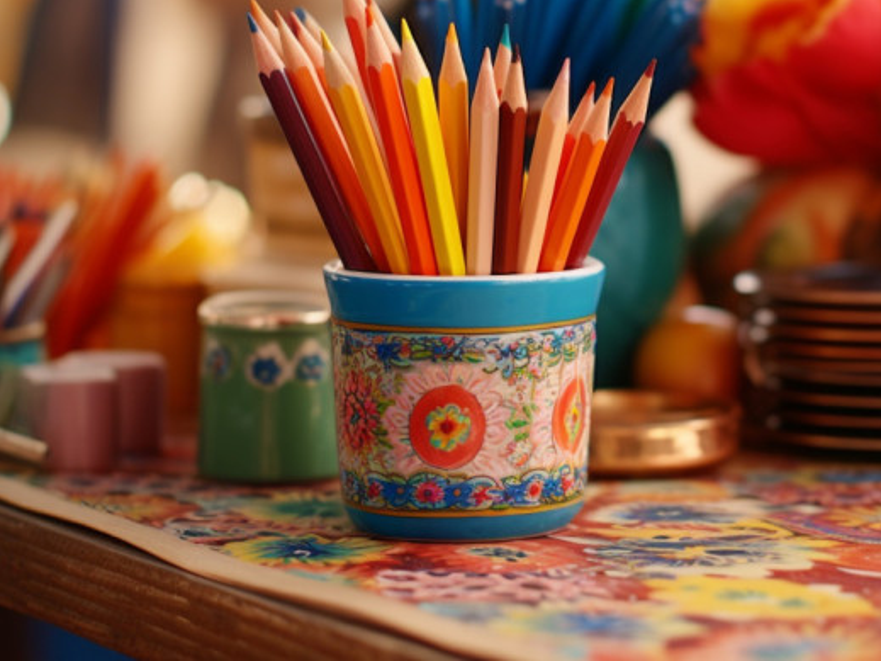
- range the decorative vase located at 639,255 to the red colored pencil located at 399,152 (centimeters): 23
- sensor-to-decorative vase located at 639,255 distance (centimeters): 94
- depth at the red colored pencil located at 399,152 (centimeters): 74
